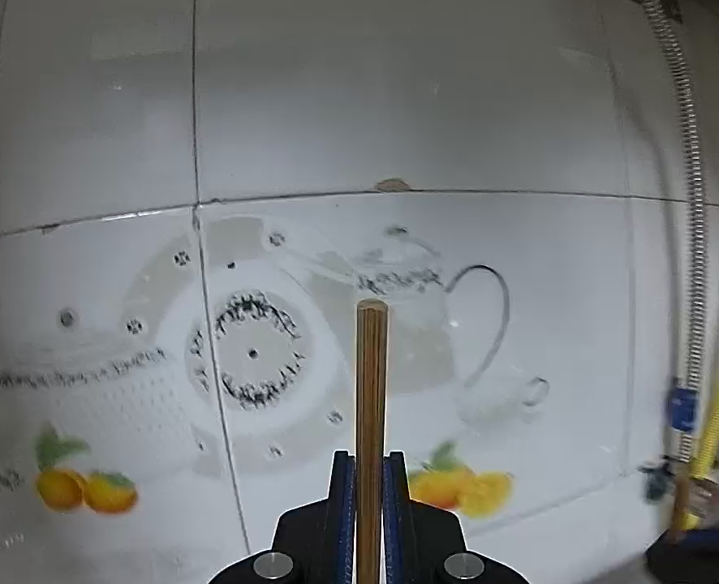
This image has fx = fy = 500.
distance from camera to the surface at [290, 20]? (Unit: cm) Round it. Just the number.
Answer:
28
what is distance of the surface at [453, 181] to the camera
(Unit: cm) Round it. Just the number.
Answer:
32
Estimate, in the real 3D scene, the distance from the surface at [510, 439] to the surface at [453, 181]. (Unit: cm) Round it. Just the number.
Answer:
19
